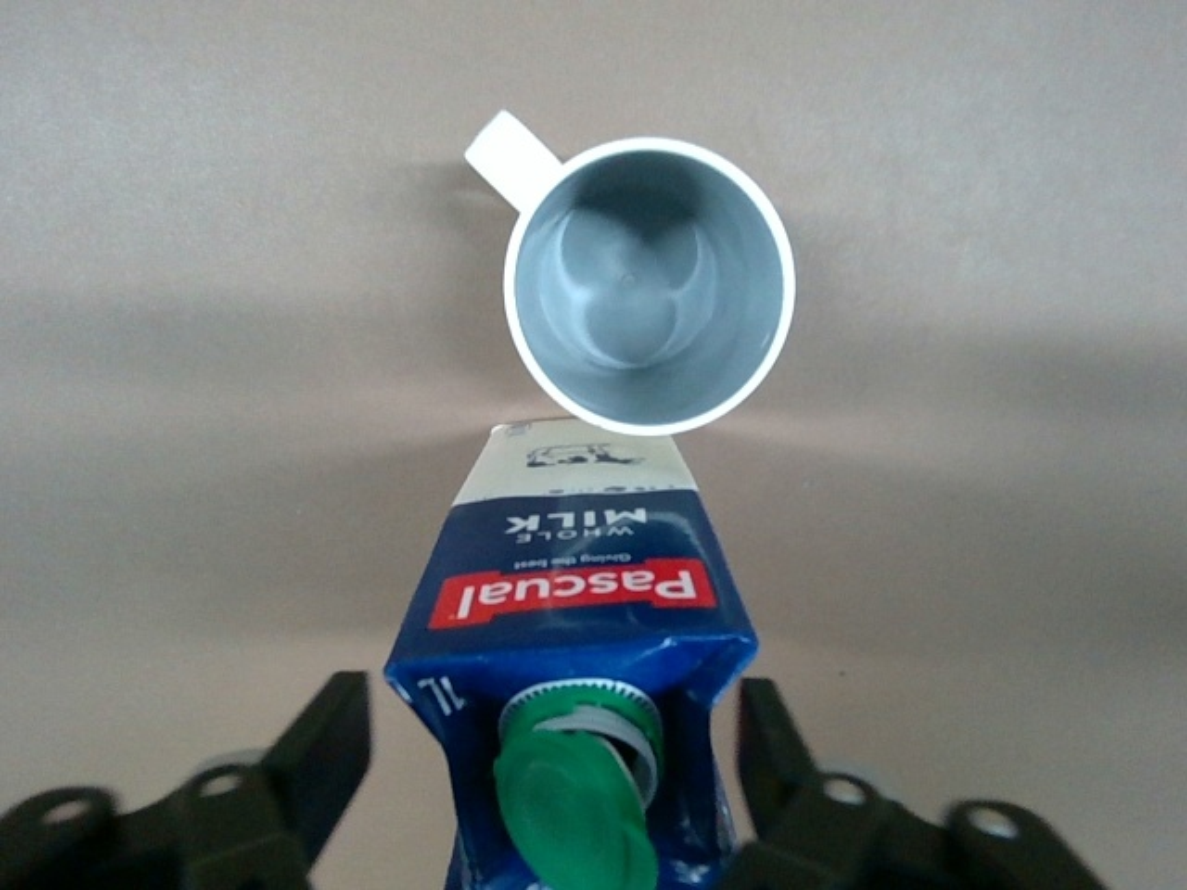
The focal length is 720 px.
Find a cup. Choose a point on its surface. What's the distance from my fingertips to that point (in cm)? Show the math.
Where the fingertips would meet: pixel (554, 724), depth ≈ 16.4 cm
Cup: pixel (650, 273), depth ≈ 28.8 cm
Ahead = object depth - fingertip depth = 28.8 - 16.4 = 12.4 cm
Right of the fingertips ≈ 3.1 cm
Down from the fingertips ≈ -13.4 cm
Straight-line distance = √(ahead² + right² + down²) = √(12.4² + 3.1² + (-13.4)²) = 18.5 cm
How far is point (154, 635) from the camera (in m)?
0.33
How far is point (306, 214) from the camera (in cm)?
28.4
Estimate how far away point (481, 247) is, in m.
0.29
